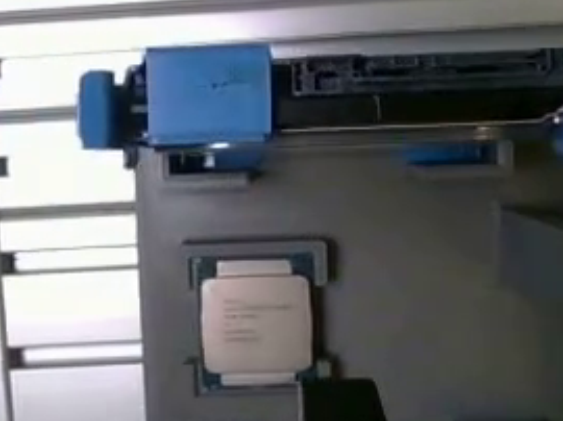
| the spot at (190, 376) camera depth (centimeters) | 33 |
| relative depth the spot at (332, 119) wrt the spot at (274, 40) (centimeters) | -15 |
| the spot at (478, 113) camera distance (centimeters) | 17 |
